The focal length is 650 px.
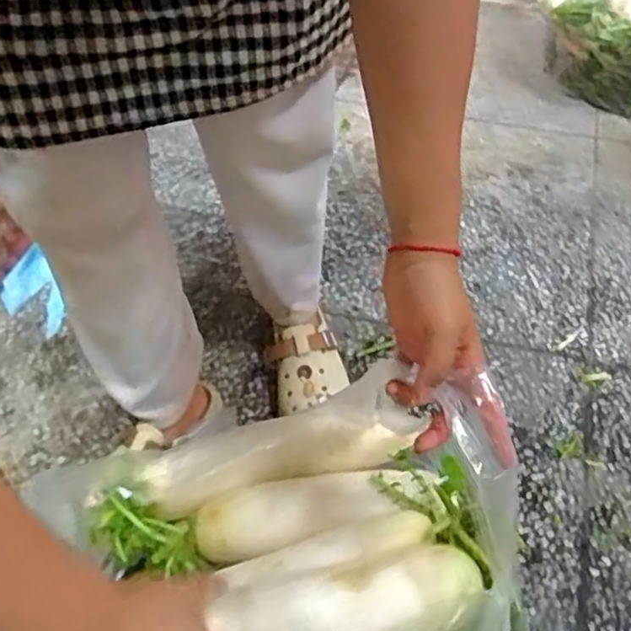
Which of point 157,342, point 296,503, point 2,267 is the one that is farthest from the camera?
point 2,267

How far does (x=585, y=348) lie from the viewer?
988 millimetres

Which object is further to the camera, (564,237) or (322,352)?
(564,237)

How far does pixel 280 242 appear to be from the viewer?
2.566 ft

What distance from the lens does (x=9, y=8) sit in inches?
18.52

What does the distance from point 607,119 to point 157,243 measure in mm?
1085

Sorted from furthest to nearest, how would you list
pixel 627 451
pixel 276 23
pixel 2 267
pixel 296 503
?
pixel 2 267 → pixel 627 451 → pixel 296 503 → pixel 276 23

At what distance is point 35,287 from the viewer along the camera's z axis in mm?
1118

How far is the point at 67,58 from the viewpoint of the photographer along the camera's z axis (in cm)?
51.1

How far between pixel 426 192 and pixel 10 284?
87.5cm

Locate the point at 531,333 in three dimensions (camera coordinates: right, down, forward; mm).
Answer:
(347, 28, 1020)

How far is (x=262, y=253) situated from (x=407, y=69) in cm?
42.1

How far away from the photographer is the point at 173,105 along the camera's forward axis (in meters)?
0.56

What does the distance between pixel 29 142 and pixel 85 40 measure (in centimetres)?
10.2

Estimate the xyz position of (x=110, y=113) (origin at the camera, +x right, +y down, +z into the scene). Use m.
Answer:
(-0.172, -0.172, 0.549)

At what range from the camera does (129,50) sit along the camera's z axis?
511 millimetres

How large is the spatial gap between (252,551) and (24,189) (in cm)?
37.6

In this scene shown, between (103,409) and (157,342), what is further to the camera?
(103,409)

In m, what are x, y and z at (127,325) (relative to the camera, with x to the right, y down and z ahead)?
(-0.201, 0.009, 0.722)

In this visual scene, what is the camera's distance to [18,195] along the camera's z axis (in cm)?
57.7

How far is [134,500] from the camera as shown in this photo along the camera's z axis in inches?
27.02

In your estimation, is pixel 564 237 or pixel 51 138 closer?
pixel 51 138

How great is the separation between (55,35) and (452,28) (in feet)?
0.99
